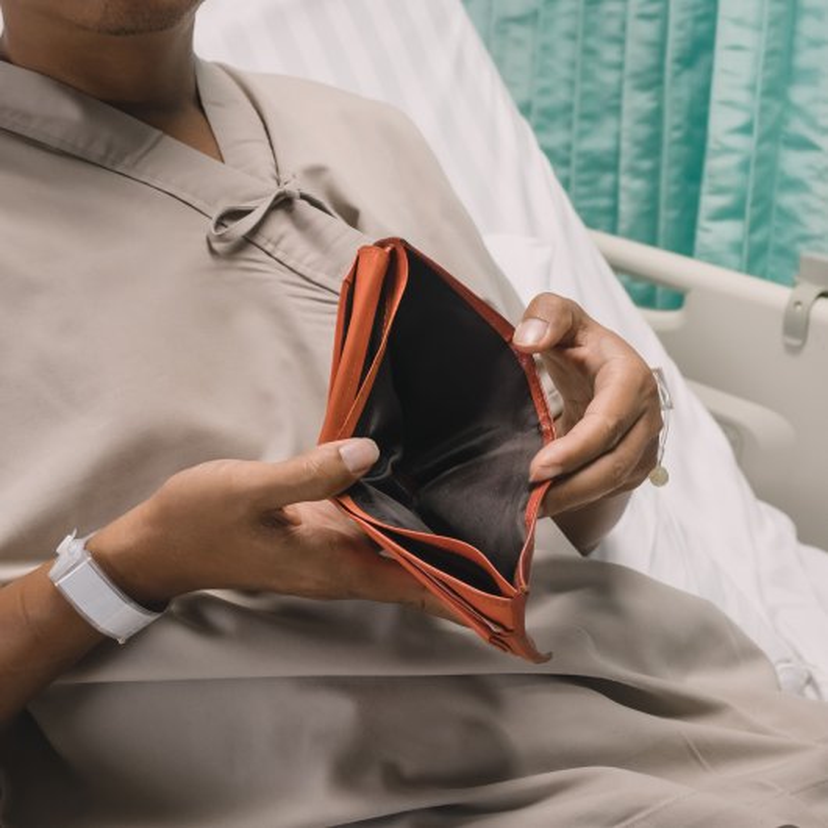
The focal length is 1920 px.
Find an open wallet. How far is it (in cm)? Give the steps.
Pixel: (439, 436)
Edges: (386, 239), (502, 649)
Size in pixels = sqrt((502 - 386)**2 + (649 - 239)**2) = 426 px
Real size ~ 20.8 cm
Depth = focal length * real size / size in pixels = 1920 * 20.8 / 426 = 93.7 cm
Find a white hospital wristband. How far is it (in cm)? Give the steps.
Pixel: (96, 592)
Edges: (57, 550), (135, 633)
Size in pixels = sqrt((135 - 57)**2 + (633 - 550)**2) = 114 px
Real size ~ 5.4 cm
Depth = focal length * real size / size in pixels = 1920 * 5.4 / 114 = 90.9 cm
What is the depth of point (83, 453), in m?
0.974
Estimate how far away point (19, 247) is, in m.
1.017
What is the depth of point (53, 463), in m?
0.973
